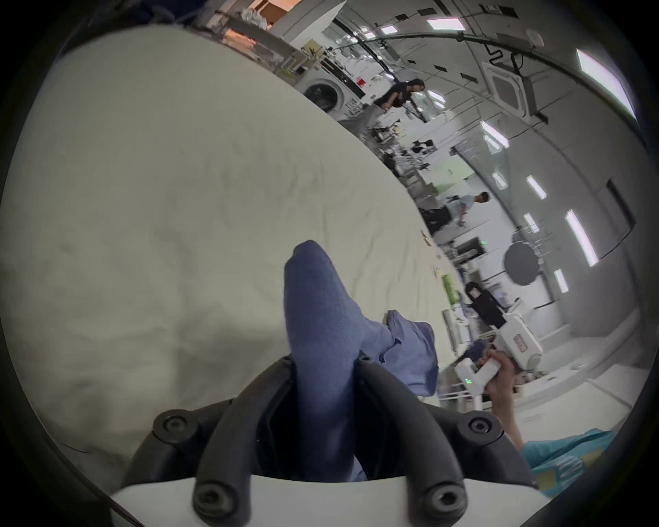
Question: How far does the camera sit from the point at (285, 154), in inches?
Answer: 13.7 inches

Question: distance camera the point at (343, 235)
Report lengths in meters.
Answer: 0.372 meters

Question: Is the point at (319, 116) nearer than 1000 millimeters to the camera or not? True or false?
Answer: true

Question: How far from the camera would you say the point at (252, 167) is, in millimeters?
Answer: 264 millimeters

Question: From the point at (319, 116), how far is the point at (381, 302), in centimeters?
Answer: 80.7 centimeters

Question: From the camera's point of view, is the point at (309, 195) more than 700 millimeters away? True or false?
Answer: false

